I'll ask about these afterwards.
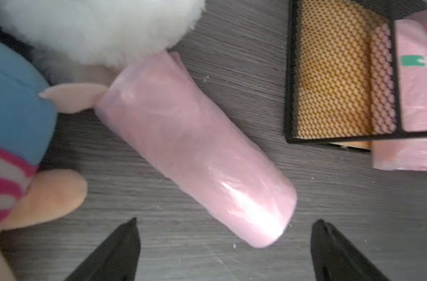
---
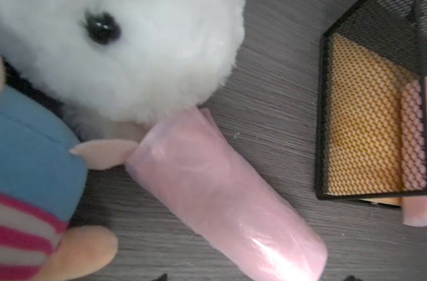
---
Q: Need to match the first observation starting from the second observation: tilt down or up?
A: down
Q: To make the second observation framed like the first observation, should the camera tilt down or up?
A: down
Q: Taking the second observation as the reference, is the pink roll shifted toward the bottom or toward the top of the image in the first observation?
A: toward the top
